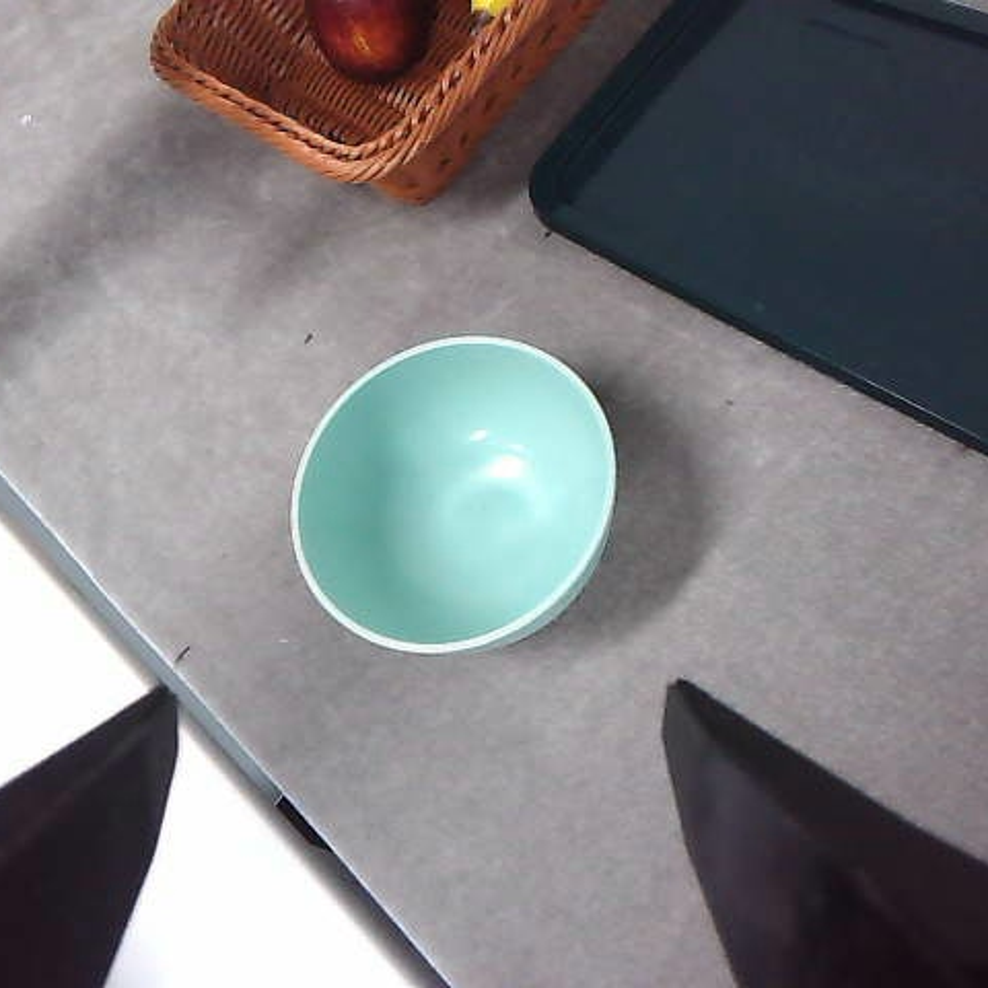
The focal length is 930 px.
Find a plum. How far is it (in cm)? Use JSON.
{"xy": [371, 31], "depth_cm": 44.8}
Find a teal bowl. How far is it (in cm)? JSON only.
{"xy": [457, 497], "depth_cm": 37.5}
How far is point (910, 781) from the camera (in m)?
0.290
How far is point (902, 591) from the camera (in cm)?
31.1
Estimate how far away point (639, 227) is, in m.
0.398
